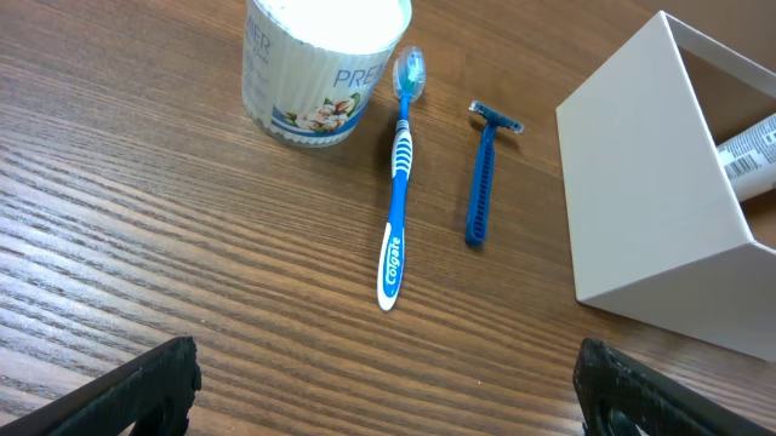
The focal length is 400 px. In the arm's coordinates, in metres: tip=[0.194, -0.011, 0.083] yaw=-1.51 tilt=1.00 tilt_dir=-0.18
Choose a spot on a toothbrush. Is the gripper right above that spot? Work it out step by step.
Toothbrush: at (410, 66)
Where the gripper would land: (307, 391)
Error right in the image ~ 0.044 m
Error up in the image ~ 0.208 m
Image right, in the arm's axes = (cos(yaw), sin(yaw)) = (cos(-1.51), sin(-1.51)) = (0.061, -0.998)
Image up, in the arm's axes = (-sin(yaw), cos(yaw)) = (0.998, 0.061)
Move = error right * image right + error up * image up = 0.044 * (0.061, -0.998) + 0.208 * (0.998, 0.061) = (0.210, -0.031) m
Goal = tip + move = (0.194, -0.011) + (0.210, -0.031) = (0.404, -0.042) m
Distance to move = sqrt(0.210**2 + (-0.031)**2) = 0.212 m
Lined up (within 0.02 m)? 0.212 >= 0.02, so no
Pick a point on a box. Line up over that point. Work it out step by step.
Box: at (674, 253)
Where the gripper would land: (307, 391)
Error right in the image ~ 0.169 m
Error up in the image ~ 0.067 m
Image right, in the arm's axes = (cos(yaw), sin(yaw)) = (cos(-1.51), sin(-1.51)) = (0.061, -0.998)
Image up, in the arm's axes = (-sin(yaw), cos(yaw)) = (0.998, 0.061)
Move = error right * image right + error up * image up = 0.169 * (0.061, -0.998) + 0.067 * (0.998, 0.061) = (0.077, -0.165) m
Goal = tip + move = (0.194, -0.011) + (0.077, -0.165) = (0.271, -0.176) m
Distance to move = sqrt(0.077**2 + (-0.165)**2) = 0.182 m
Lined up to begin with (within 0.02 m)? 0.182 >= 0.02, so no
